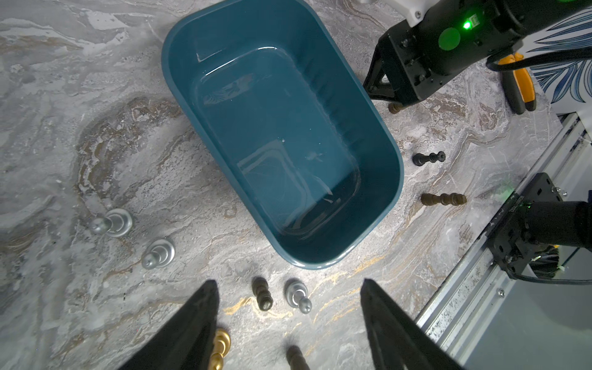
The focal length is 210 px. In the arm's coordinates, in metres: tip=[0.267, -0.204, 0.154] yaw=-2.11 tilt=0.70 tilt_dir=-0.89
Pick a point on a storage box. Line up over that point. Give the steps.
Storage box: at (278, 137)
Spot straight below the gripper: (256, 246)
Error right in the picture ≈ 0.022 m
Error up in the picture ≈ 0.118 m
Picture right, in the arm's axes = (cos(yaw), sin(yaw)) = (cos(-2.11), sin(-2.11)) = (-0.513, -0.858)
Picture up, in the arm's axes = (-sin(yaw), cos(yaw)) = (0.858, -0.513)
Move = error right · picture right + error up · picture up = 0.022 · (-0.513, -0.858) + 0.118 · (0.858, -0.513) = (0.090, -0.079) m
Target = tip + move = (0.267, -0.204) + (0.090, -0.079) = (0.357, -0.283) m
Length of the move = √(0.090² + (-0.079)²) = 0.120 m
Lined up already (within 0.02 m)? 0.120 ≥ 0.02, so no
